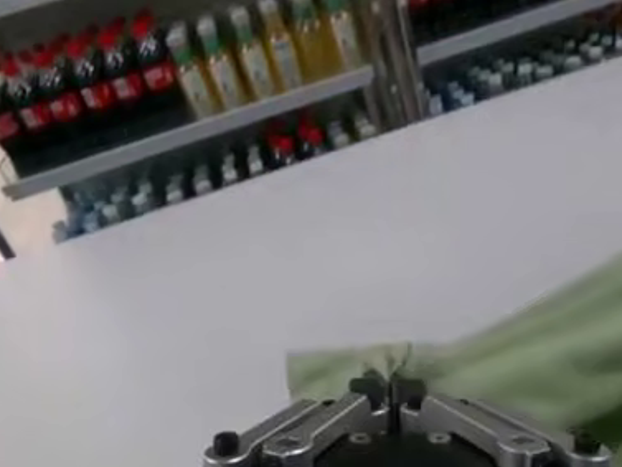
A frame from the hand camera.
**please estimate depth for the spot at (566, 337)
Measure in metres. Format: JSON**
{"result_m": 0.267}

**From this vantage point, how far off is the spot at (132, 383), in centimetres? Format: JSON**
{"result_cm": 36.6}

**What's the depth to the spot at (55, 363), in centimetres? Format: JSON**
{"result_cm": 41.5}

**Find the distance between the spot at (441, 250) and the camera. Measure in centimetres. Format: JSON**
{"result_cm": 38.8}

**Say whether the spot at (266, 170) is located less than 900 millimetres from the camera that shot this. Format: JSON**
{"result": false}

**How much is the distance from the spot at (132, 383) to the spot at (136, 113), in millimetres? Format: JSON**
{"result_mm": 1012}

